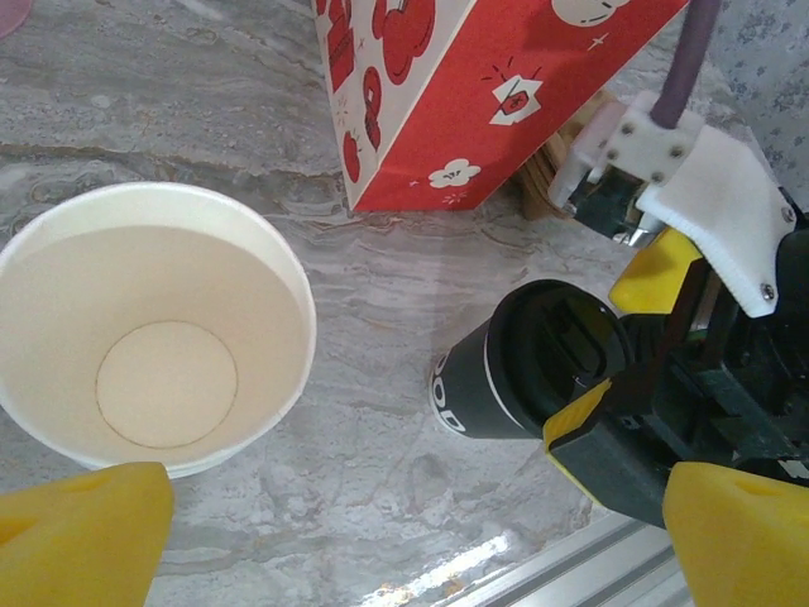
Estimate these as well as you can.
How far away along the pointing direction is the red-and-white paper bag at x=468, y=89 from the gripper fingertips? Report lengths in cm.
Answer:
To be level with the red-and-white paper bag at x=468, y=89, the gripper must still advance 21.9 cm.
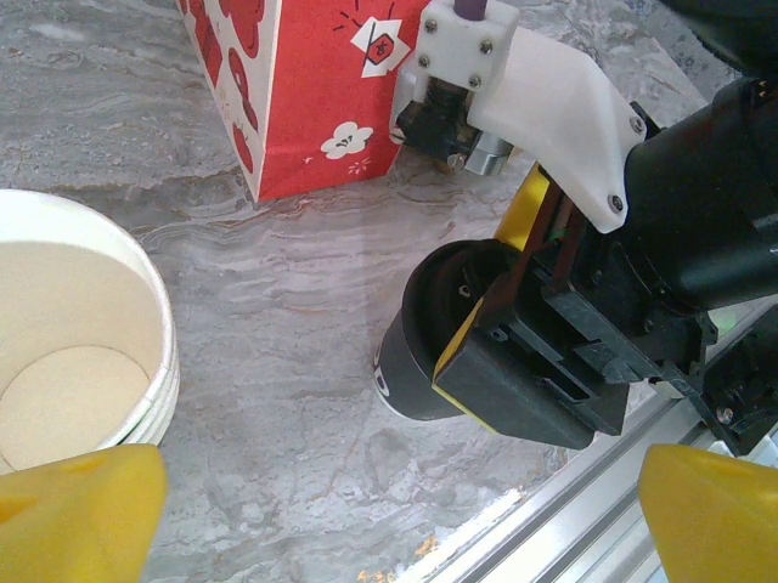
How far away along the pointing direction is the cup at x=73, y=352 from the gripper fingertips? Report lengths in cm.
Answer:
To be level with the cup at x=73, y=352, the gripper must still advance 11.3 cm.
